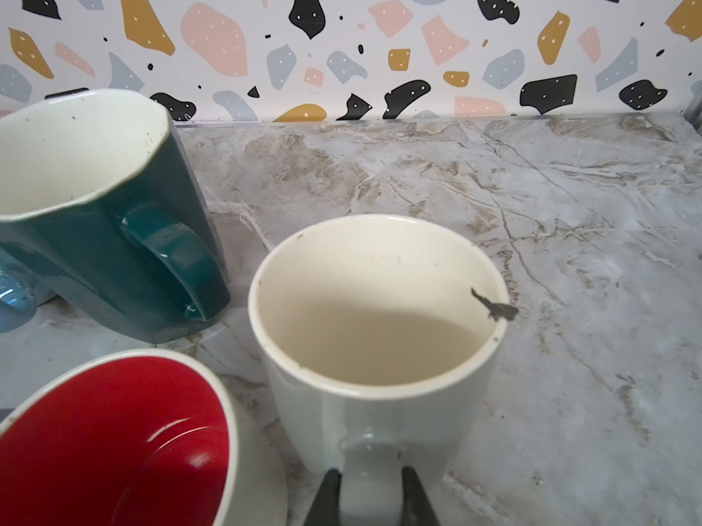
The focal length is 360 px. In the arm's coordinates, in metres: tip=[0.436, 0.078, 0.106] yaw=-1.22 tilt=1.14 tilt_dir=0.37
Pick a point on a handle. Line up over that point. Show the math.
Handle: pixel (154, 230)
Spot straight below the gripper: (367, 487)
Gap right in the picture ≈ -0.081 m
Gap up in the picture ≈ 0.081 m
Picture right, in the arm's axes = (cos(yaw), sin(yaw)) = (cos(-1.22), sin(-1.22)) = (0.344, -0.939)
Picture up, in the arm's axes = (-sin(yaw), cos(yaw)) = (0.939, 0.344)
Move = gap right × picture right + gap up × picture up = -0.081 × (0.344, -0.939) + 0.081 × (0.939, 0.344) = (0.048, 0.104) m
New position = tip + move = (0.436, 0.078) + (0.048, 0.104) = (0.484, 0.182) m
Length of the move = √(0.048² + 0.104²) = 0.115 m
Lined up already (within 0.02 m)? 0.115 ≥ 0.02, so no
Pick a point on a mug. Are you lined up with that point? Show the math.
Mug: pixel (72, 181)
Spot straight below the gripper: (367, 487)
Gap right in the picture ≈ -0.149 m
Gap up in the picture ≈ 0.131 m
Picture right, in the arm's axes = (cos(yaw), sin(yaw)) = (cos(-1.22), sin(-1.22)) = (0.344, -0.939)
Picture up, in the arm's axes = (-sin(yaw), cos(yaw)) = (0.939, 0.344)
Move = gap right × picture right + gap up × picture up = -0.149 × (0.344, -0.939) + 0.131 × (0.939, 0.344) = (0.072, 0.185) m
New position = tip + move = (0.436, 0.078) + (0.072, 0.185) = (0.508, 0.263) m
Length of the move = √(0.072² + 0.185²) = 0.199 m
Lined up (within 0.02 m)? 0.199 ≥ 0.02, so no
